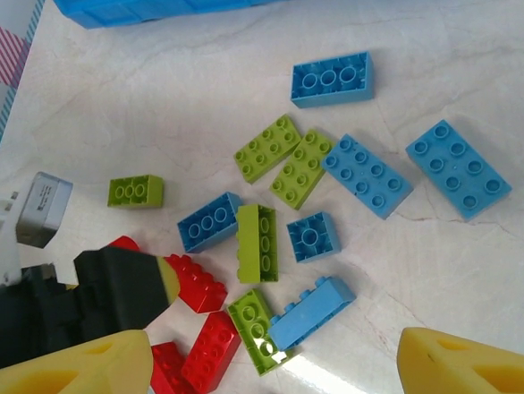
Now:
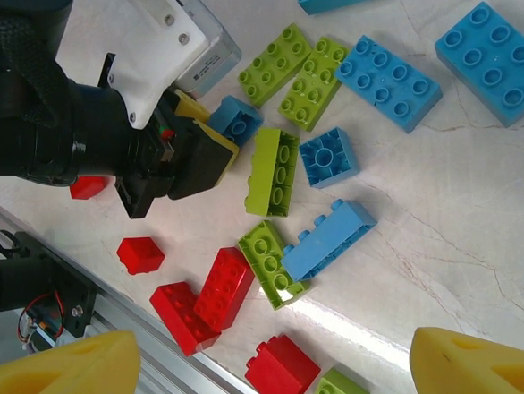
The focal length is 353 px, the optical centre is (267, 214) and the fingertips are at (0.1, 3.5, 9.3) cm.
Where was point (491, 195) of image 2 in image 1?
[455, 280]
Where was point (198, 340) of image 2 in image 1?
out of view
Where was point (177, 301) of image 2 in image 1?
[165, 362]
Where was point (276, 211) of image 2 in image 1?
[268, 277]
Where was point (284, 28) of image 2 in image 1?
[278, 117]
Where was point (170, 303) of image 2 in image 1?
[157, 364]
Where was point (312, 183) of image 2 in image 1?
[299, 259]
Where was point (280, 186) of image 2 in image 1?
[266, 254]
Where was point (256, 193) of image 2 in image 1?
[246, 265]
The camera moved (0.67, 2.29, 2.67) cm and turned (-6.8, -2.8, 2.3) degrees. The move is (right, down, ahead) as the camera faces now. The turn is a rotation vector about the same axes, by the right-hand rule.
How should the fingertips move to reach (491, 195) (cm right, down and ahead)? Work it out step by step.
Same point in image 1: (455, 280)
Lens distortion: small
With the camera's turn undone = (455, 280) rotated by (6.8, 2.8, -2.3) degrees = (477, 231)
Disparity in y = 231 - 195 = 36 px
Pixels from centre = 231 - 214 = 17 px
Depth = (focal length * move down - pixels from centre * move ahead) / disparity = (353 * 2.29 - 17 * 2.67) / 36 = (808.37 - 45.39) / 36 = 762.98 / 36 = 21.2 cm
Right of the camera: about 13.6 cm
Down from the camera: about -1.1 cm
Offset = (right, down, depth) - fingertips = (13.6, -1.1, 21.2) - (0.1, 3.5, 9.3) = (13.5, -4.6, 11.9) cm
Would closing now pinch that exact spot? no
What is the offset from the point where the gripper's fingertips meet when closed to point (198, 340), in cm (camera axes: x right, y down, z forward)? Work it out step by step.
Same point in image 1: out of view, so can't triangulate
Depth by eye: about 28.9 cm
Right of the camera = (x - centre x) * depth / focal length = (198 - 267) * 28.9 / 353 = -5.6 cm
Down from the camera = (y - centre y) * depth / focal length = (340 - 214) * 28.9 / 353 = 10.3 cm
Offset = (right, down, depth) - fingertips = (-5.6, 10.3, 28.9) - (0.1, 3.5, 9.3) = (-5.7, 6.8, 19.6) cm
Would closing now pinch that exact spot? no
